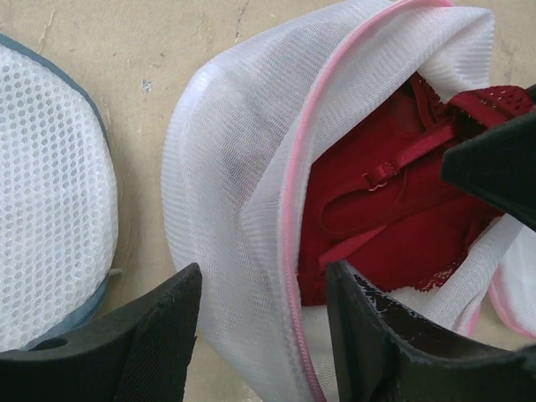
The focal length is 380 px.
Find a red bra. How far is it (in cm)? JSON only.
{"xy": [388, 219], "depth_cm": 18.5}
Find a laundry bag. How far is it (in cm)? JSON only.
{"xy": [14, 183], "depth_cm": 16.8}
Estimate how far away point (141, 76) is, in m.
0.217
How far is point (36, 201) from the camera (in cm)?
16.9
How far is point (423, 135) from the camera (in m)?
0.184
